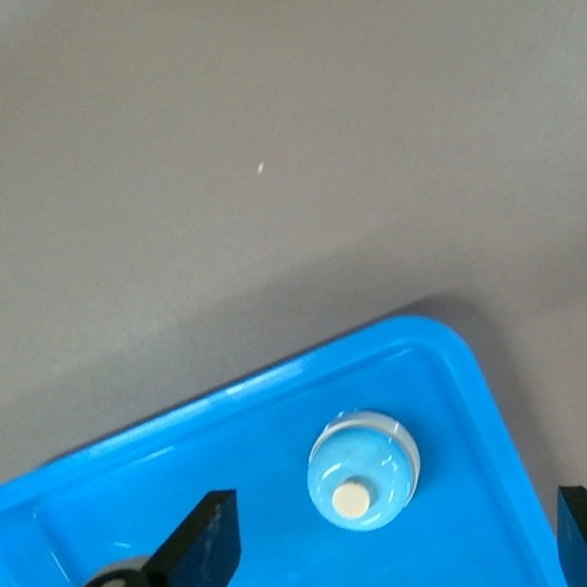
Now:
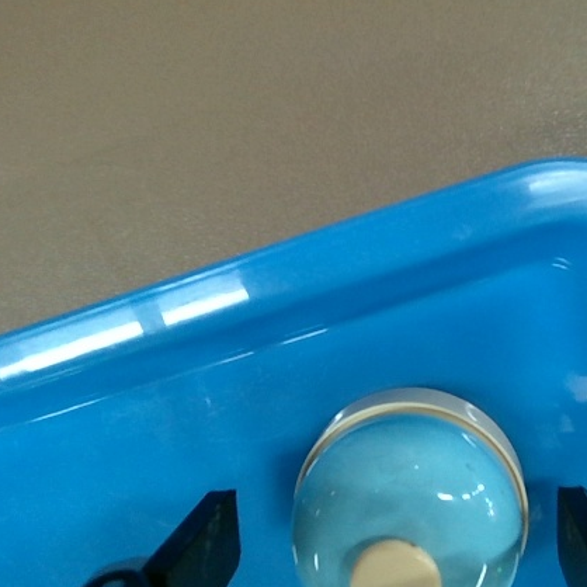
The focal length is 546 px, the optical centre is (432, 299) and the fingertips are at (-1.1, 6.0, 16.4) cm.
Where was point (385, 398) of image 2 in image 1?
[347, 417]
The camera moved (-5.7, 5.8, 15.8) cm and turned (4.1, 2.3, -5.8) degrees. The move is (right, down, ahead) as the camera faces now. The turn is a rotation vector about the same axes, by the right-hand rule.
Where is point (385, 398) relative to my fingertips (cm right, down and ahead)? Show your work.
Same point in image 1: (347, 417)
Lens distortion: small
With the camera's turn undone = (347, 417) rotated by (-4.1, -2.3, 5.8) degrees = (309, 449)
Parallax in x = 309 - 385 = -76 px
Pixels from centre = 309 - 432 = -123 px
Depth = (focal length × move right - pixels from centre × move ahead) / parallax = (546 × (-5.7) - (-123) × 15.8) / (-76) = (-3112.2 - (-1943.4)) / (-76) = -1168.8 / (-76) = 15.4 cm
Right of the camera = (x - centre x) × depth / focal length = (385 - 432) × 15.4 / 546 = -1.3 cm
Down from the camera = (y - centre y) × depth / focal length = (398 - 299) × 15.4 / 546 = 2.8 cm
Offset = (right, down, depth) - fingertips = (-1.3, 2.8, 15.4) - (-1.1, 6.0, 16.4) = (-0.2, -3.2, -1.0) cm
Between the fingers? no
